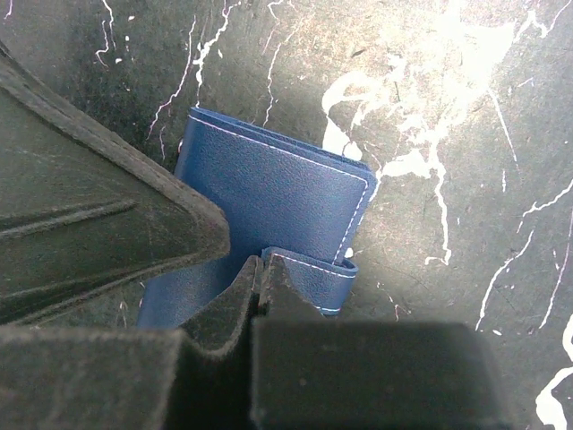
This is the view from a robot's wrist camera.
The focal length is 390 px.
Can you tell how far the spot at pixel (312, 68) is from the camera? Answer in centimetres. Close to 15 cm.
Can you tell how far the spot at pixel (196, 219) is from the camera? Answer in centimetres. Close to 12 cm.
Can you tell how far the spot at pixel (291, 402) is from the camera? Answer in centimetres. Close to 3 cm.
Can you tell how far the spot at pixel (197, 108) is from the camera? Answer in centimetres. Close to 15 cm.
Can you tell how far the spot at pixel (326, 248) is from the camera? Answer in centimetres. Close to 16 cm.
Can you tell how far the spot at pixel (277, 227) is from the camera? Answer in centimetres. Close to 15 cm.
